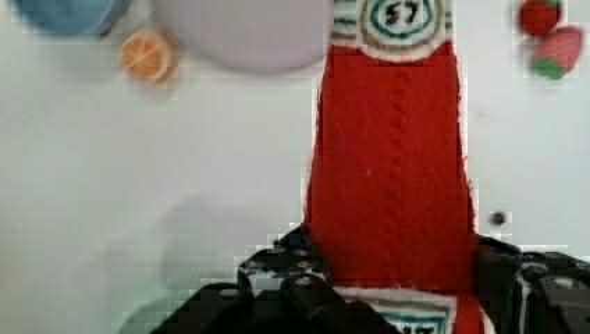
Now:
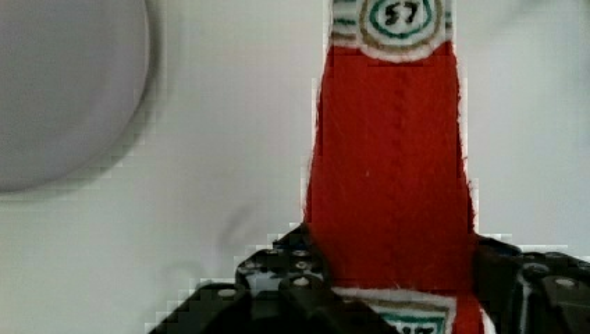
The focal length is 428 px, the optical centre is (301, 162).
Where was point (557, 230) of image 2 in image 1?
hidden
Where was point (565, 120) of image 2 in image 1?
hidden
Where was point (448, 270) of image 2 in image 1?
moved
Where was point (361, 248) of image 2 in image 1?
moved
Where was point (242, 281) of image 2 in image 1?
on the gripper
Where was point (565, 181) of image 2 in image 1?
hidden
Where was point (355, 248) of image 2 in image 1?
moved
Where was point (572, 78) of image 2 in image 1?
hidden
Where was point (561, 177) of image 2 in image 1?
hidden
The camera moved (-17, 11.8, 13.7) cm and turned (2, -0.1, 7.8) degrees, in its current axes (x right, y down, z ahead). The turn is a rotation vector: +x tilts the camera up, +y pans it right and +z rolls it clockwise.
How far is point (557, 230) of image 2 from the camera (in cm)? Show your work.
Match in image 1: hidden, so can't triangulate
Estimated depth ≈ 30.5 cm
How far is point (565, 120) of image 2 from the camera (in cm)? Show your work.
Match in image 1: hidden, so can't triangulate
Estimated depth ≈ 32.2 cm
